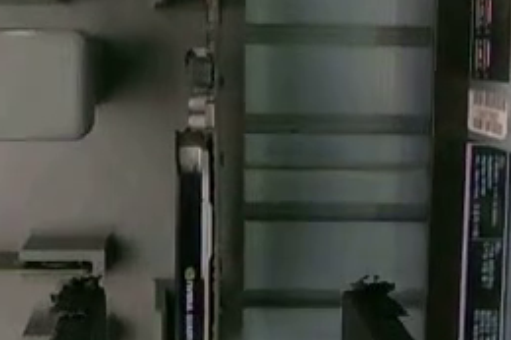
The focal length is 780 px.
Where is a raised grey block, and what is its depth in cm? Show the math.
Location: (32, 81)
Edge pixels: (35, 30), (35, 140)
Size in pixels = 140 - 30 = 110 px
Actual size ≈ 2.8 cm
Distance = focal length · actual size / size in pixels = 780 · 2.8 / 110 = 19.9 cm
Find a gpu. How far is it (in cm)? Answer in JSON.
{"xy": [193, 189], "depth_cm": 26.5}
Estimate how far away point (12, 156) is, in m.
0.340
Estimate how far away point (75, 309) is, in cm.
13.7
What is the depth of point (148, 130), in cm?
34.1
